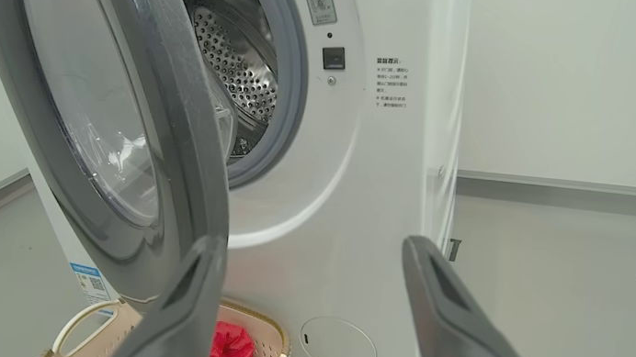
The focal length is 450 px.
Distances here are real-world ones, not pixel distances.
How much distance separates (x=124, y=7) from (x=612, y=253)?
85.8 centimetres

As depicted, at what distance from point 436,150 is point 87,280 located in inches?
21.41

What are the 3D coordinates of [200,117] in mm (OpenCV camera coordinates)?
(-61, -31, 235)

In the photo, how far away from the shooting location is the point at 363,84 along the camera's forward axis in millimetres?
406

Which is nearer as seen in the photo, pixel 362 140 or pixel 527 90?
pixel 362 140

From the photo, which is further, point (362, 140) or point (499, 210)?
point (499, 210)

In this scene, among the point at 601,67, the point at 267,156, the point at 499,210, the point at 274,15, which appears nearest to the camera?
the point at 274,15

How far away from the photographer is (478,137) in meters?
0.92

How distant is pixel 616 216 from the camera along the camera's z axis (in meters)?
0.90

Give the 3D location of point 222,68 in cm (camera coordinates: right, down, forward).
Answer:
(-9.8, -11.0, 46.9)

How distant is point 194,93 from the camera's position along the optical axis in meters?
0.23

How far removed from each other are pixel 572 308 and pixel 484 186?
0.39m

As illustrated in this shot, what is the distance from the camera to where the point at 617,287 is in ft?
2.32

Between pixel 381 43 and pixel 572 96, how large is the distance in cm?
60.3

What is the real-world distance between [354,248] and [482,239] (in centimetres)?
49.1

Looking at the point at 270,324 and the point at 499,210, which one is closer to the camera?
the point at 270,324

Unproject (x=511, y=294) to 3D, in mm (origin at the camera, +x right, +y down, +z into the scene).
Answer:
(309, 186, 717)

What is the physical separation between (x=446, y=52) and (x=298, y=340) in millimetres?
362

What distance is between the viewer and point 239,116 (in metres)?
0.48

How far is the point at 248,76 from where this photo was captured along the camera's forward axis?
0.47 m

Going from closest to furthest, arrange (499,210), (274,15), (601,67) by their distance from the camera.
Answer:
1. (274,15)
2. (601,67)
3. (499,210)

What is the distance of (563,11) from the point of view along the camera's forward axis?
31.13 inches

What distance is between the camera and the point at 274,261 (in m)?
0.50
